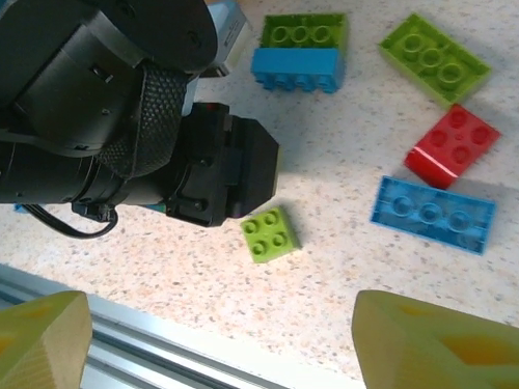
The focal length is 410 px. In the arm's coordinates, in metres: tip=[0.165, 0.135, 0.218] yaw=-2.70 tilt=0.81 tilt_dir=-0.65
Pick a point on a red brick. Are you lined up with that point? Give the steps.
Red brick: at (452, 145)
Spot straight below the gripper: (357, 274)
Offset right in the image ≈ 0.066 m
Offset up in the image ≈ 0.077 m
Image right, in the arm's axes = (cos(yaw), sin(yaw)) = (cos(-2.70), sin(-2.70)) = (-0.904, -0.427)
Image up, in the arm's axes = (-sin(yaw), cos(yaw)) = (0.427, -0.904)
Move = offset right × image right + offset up × image up = 0.066 × (-0.904, -0.427) + 0.077 × (0.427, -0.904) = (-0.027, -0.098) m
Goal = tip + move = (0.165, 0.135) + (-0.027, -0.098) = (0.138, 0.037) m
Distance to move = √((-0.027)² + (-0.098)²) = 0.102 m
Lined up (within 0.02 m)? 0.102 ≥ 0.02, so no
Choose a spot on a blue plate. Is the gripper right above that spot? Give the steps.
Blue plate: at (432, 213)
Spot straight below the gripper: (357, 274)
Offset right in the image ≈ 0.049 m
Offset up in the image ≈ 0.036 m
Image right, in the arm's axes = (cos(yaw), sin(yaw)) = (cos(-2.70), sin(-2.70)) = (-0.904, -0.427)
Image up, in the arm's axes = (-sin(yaw), cos(yaw)) = (0.427, -0.904)
Move = offset right × image right + offset up × image up = 0.049 × (-0.904, -0.427) + 0.036 × (0.427, -0.904) = (-0.029, -0.053) m
Goal = tip + move = (0.165, 0.135) + (-0.029, -0.053) = (0.136, 0.082) m
Distance to move = √((-0.029)² + (-0.053)²) = 0.060 m
Lined up (within 0.02 m)? 0.060 ≥ 0.02, so no
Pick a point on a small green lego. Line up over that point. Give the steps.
Small green lego: at (270, 234)
Spot straight below the gripper: (357, 274)
Offset right in the image ≈ -0.054 m
Offset up in the image ≈ 0.028 m
Image right, in the arm's axes = (cos(yaw), sin(yaw)) = (cos(-2.70), sin(-2.70)) = (-0.904, -0.427)
Image up, in the arm's axes = (-sin(yaw), cos(yaw)) = (0.427, -0.904)
Move = offset right × image right + offset up × image up = -0.054 × (-0.904, -0.427) + 0.028 × (0.427, -0.904) = (0.061, -0.002) m
Goal = tip + move = (0.165, 0.135) + (0.061, -0.002) = (0.226, 0.133) m
Distance to move = √(0.061² + (-0.002)²) = 0.061 m
Already lined up (within 0.02 m)? 0.061 ≥ 0.02, so no
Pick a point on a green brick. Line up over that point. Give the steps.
Green brick: at (432, 60)
Spot straight below the gripper: (357, 274)
Offset right in the image ≈ 0.062 m
Offset up in the image ≈ 0.136 m
Image right, in the arm's axes = (cos(yaw), sin(yaw)) = (cos(-2.70), sin(-2.70)) = (-0.904, -0.427)
Image up, in the arm's axes = (-sin(yaw), cos(yaw)) = (0.427, -0.904)
Move = offset right × image right + offset up × image up = 0.062 × (-0.904, -0.427) + 0.136 × (0.427, -0.904) = (0.002, -0.149) m
Goal = tip + move = (0.165, 0.135) + (0.002, -0.149) = (0.167, -0.014) m
Distance to move = √(0.002² + (-0.149)²) = 0.149 m
Already lined up (within 0.02 m)? 0.149 ≥ 0.02, so no
